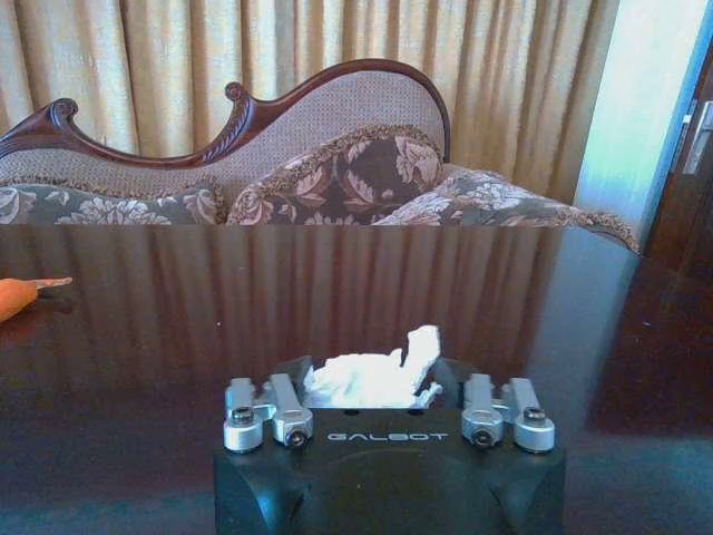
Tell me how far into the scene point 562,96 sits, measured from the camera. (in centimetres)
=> 229.6 centimetres
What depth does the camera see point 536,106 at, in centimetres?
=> 232.1 centimetres
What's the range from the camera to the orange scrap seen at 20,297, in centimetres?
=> 29.1 centimetres
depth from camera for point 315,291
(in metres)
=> 0.348 metres
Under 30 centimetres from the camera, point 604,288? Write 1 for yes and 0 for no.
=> 0
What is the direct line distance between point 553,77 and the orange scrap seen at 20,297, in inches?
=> 101.7 inches
